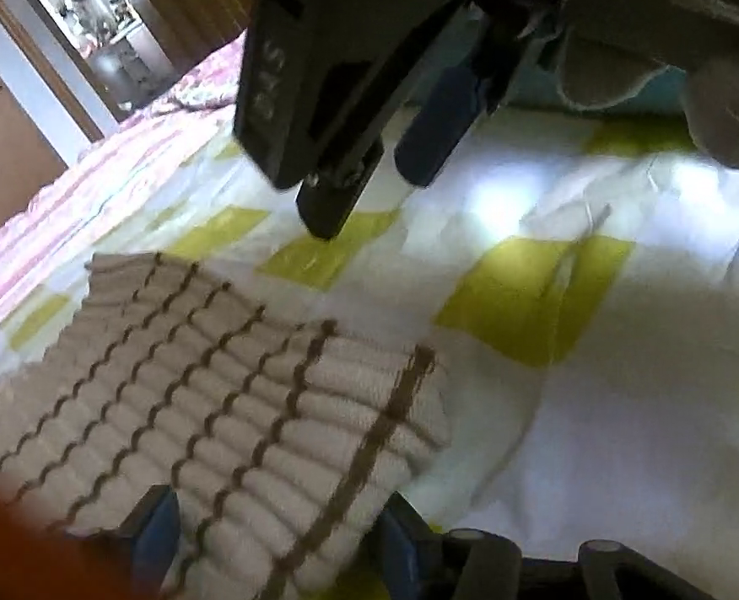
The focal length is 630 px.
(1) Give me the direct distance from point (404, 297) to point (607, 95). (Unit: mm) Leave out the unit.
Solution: 119
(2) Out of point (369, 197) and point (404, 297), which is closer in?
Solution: point (404, 297)
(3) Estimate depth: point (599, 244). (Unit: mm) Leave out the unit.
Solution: 205
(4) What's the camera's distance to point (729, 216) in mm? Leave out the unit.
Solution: 185
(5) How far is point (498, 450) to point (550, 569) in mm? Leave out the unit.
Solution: 67
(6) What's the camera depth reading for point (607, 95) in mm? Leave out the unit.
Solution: 127
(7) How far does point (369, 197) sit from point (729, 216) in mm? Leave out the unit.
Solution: 170
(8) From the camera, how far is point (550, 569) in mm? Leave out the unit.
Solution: 94
